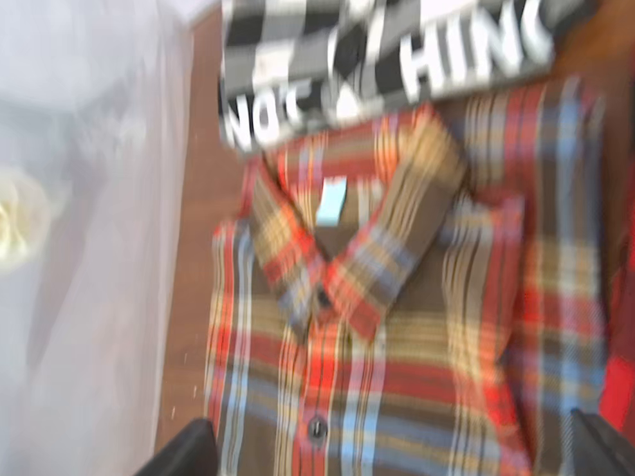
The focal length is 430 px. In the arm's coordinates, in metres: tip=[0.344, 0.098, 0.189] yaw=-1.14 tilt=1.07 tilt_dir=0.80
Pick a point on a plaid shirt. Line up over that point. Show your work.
Plaid shirt: pixel (384, 330)
Going straight down, the gripper lands at: (547, 445)
Gap right in the image: about -0.083 m
Gap up in the image: about 0.059 m
Image right, in the arm's axes = (cos(yaw), sin(yaw)) = (cos(-1.14), sin(-1.14)) = (0.418, -0.909)
Image up, in the arm's axes = (-sin(yaw), cos(yaw)) = (0.909, 0.418)
Move = gap right * image right + gap up * image up = -0.083 * (0.418, -0.909) + 0.059 * (0.909, 0.418) = (0.019, 0.100) m
Goal = tip + move = (0.344, 0.098) + (0.019, 0.100) = (0.363, 0.198) m
Distance to move = sqrt(0.019^2 + 0.100^2) = 0.102 m
Lined up to begin with (within 0.02 m)? 0.102 >= 0.02, so no
